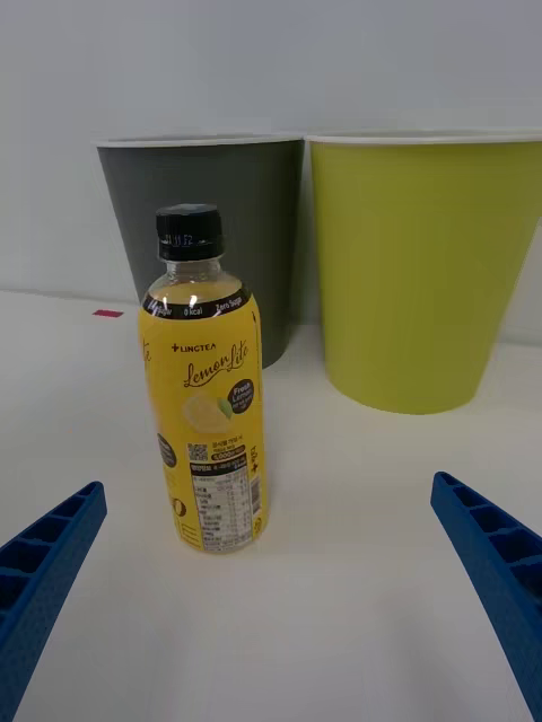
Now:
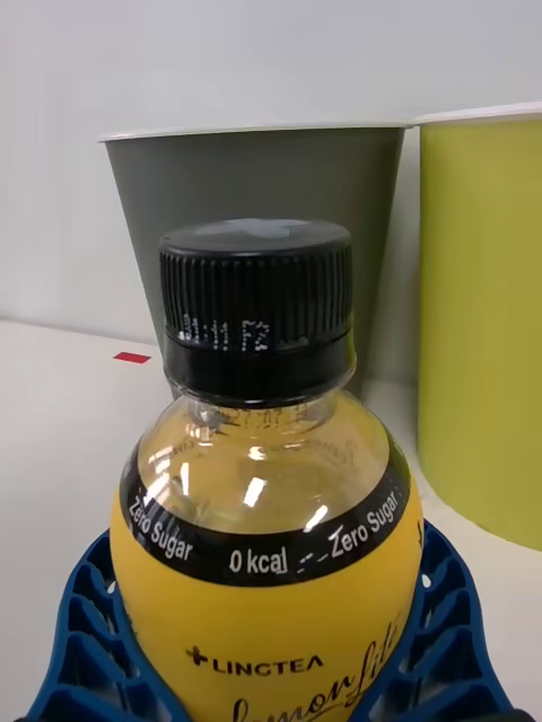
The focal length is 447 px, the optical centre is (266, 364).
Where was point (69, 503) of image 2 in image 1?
[77, 408]
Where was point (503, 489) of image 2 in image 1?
[370, 375]
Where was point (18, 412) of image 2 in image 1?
[22, 355]
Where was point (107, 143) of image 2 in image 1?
[99, 149]
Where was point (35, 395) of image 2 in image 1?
[32, 343]
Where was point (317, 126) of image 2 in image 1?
[240, 143]
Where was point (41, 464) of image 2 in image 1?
[50, 386]
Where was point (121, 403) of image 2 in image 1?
[105, 345]
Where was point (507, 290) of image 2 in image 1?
[356, 244]
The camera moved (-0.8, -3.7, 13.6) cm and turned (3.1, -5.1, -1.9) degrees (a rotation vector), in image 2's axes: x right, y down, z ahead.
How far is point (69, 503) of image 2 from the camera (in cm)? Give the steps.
Same point in image 1: (77, 408)
Lens distortion: small
Without the rotation = (77, 408) rotated by (-3.1, 5.1, 1.9) degrees = (120, 425)
Disparity in y = 425 - 503 = -78 px
Pixels from centre = 425 - 364 = 61 px
Depth = (focal length · move down - pixels from centre · move ahead) / disparity = (447 · (-3.7) - 61 · 13.6) / (-78) = (-1653.9 - 829.6) / (-78) = -2483.5 / (-78) = 31.8 cm
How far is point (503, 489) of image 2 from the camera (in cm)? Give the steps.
Same point in image 1: (370, 375)
Lens distortion: small
Without the rotation = (370, 375) rotated by (-3.1, 5.1, 1.9) degrees = (412, 404)
Disparity in x = 412 - 503 = -91 px
Pixels from centre = 412 - 266 = 146 px
Depth = (focal length · move right - pixels from centre · move ahead) / disparity = (447 · (-0.8) - 146 · 13.6) / (-91) = (-357.6 - 1985.6) / (-91) = -2343.2 / (-91) = 25.7 cm
